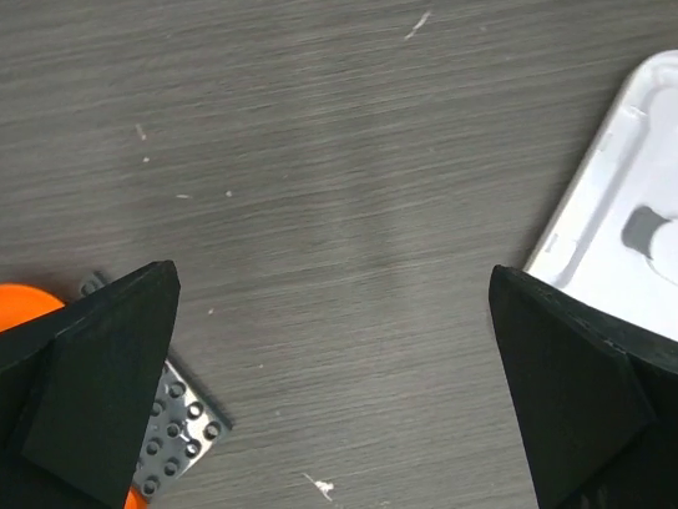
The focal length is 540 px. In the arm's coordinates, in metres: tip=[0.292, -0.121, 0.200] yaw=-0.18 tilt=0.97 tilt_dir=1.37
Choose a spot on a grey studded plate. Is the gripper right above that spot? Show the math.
Grey studded plate: pixel (168, 417)
Where the gripper would land: (325, 271)
Offset right in the image ~ -0.092 m
Offset up in the image ~ -0.086 m
Image right, in the arm's axes = (cos(yaw), sin(yaw)) = (cos(-0.18), sin(-0.18)) = (0.984, -0.179)
Image up, in the arm's axes = (-sin(yaw), cos(yaw)) = (0.179, 0.984)
Move = offset right * image right + offset up * image up = -0.092 * (0.984, -0.179) + (-0.086) * (0.179, 0.984) = (-0.106, -0.068) m
Goal = tip + move = (0.292, -0.121) + (-0.106, -0.068) = (0.186, -0.189) m
Length of the move = sqrt((-0.106)**2 + (-0.068)**2) = 0.126 m
Lined up (within 0.02 m)? 0.126 >= 0.02, so no
